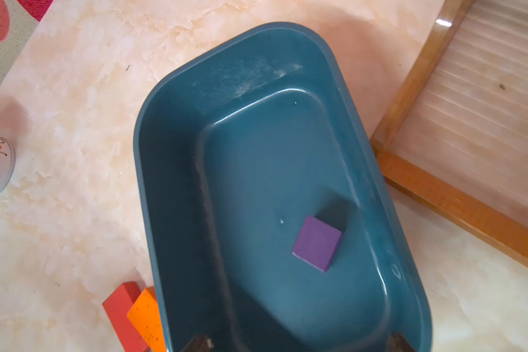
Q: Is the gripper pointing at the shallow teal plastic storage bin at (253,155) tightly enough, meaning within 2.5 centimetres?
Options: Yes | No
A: No
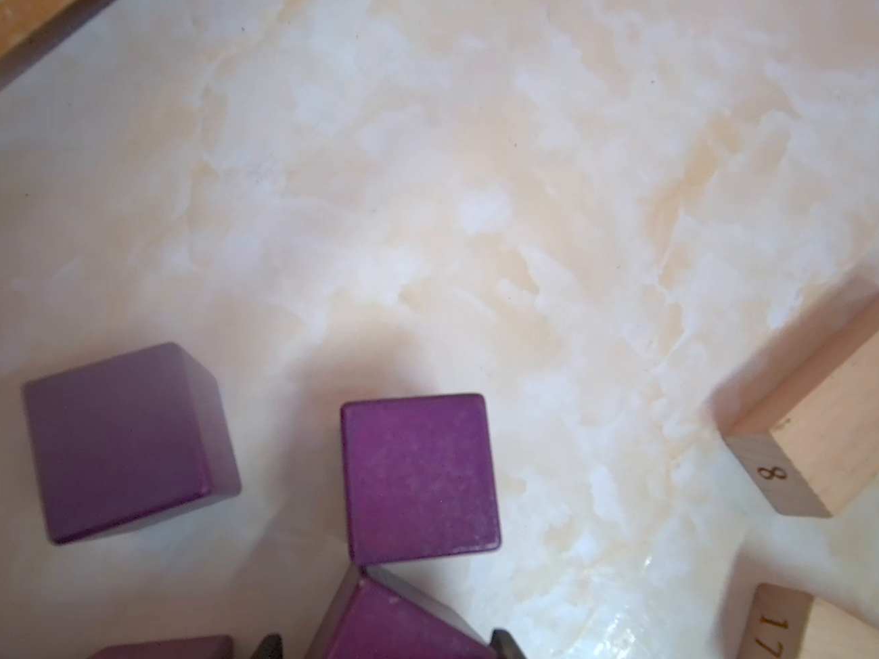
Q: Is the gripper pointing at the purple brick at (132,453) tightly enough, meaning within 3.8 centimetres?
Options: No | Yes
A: No
